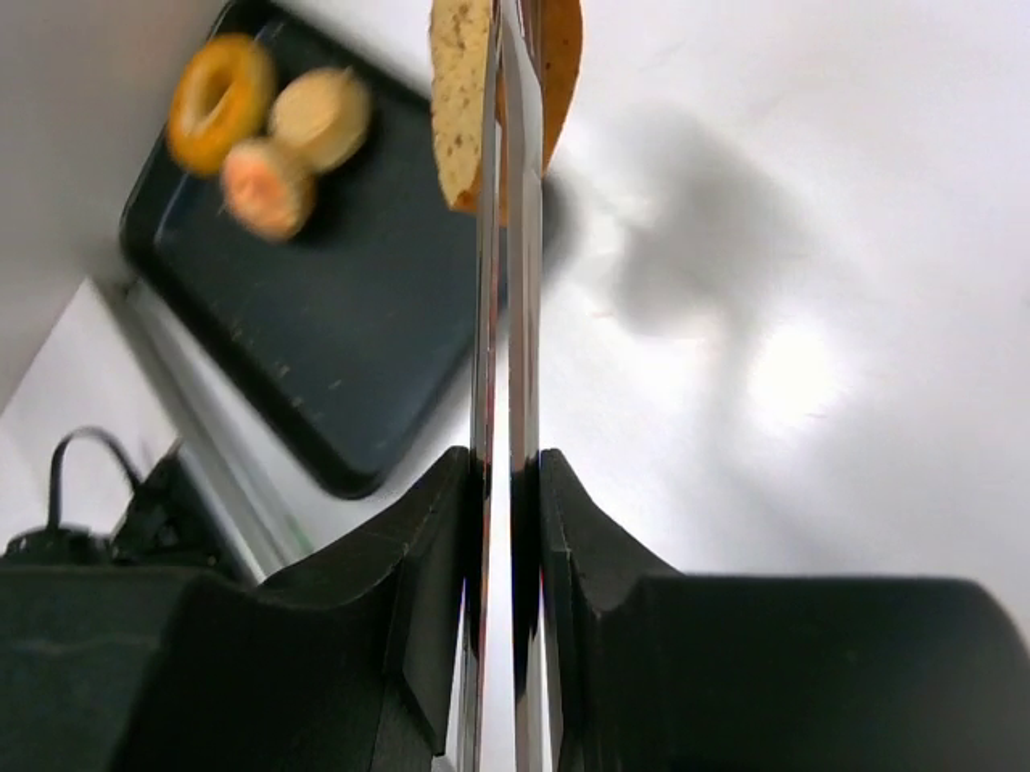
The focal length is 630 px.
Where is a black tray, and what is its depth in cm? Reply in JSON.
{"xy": [338, 325], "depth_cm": 42.5}
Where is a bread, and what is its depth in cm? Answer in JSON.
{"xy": [462, 124], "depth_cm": 21.4}
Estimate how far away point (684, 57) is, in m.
0.34
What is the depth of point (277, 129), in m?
0.41
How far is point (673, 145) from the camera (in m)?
0.33
